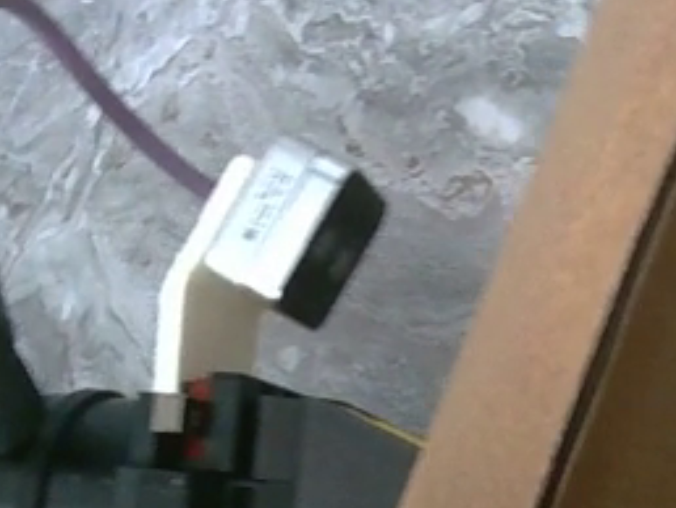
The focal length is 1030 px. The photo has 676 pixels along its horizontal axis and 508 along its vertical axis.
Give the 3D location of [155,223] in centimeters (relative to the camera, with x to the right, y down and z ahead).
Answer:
(-8.3, -1.3, 48.1)

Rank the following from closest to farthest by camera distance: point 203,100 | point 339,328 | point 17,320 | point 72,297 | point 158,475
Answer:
point 158,475 < point 339,328 < point 203,100 < point 72,297 < point 17,320

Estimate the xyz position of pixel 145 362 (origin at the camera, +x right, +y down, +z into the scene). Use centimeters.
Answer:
(-8.4, 4.8, 45.3)

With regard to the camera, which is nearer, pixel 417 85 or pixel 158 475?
pixel 158 475

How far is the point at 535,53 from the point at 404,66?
61 millimetres

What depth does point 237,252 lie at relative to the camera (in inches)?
10.29

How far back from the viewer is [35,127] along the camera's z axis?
60.5cm

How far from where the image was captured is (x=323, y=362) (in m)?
0.37

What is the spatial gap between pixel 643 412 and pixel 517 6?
266 millimetres

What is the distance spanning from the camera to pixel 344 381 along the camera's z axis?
0.36 meters

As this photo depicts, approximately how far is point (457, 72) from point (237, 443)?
0.18 m

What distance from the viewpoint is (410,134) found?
14.68 inches

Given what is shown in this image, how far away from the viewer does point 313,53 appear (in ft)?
1.41

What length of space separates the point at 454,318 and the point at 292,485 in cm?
11.8

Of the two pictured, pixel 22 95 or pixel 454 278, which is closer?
pixel 454 278

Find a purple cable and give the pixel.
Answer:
(51, 22)

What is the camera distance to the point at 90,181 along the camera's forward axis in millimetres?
539

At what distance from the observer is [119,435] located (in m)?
0.26
